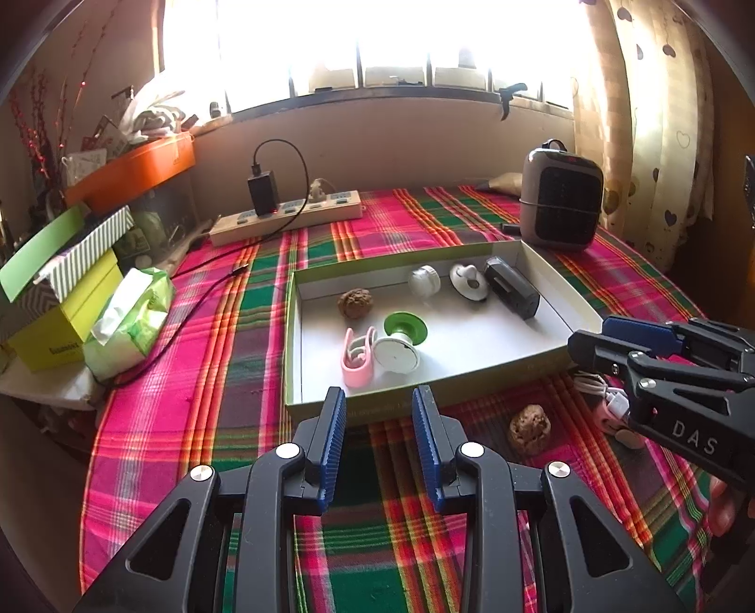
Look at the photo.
From the image, the width of the walnut at (x=355, y=303) is estimated at 1.1 inches.
The distance between the lens and the pink clip at (x=357, y=362) is 8.0 inches.
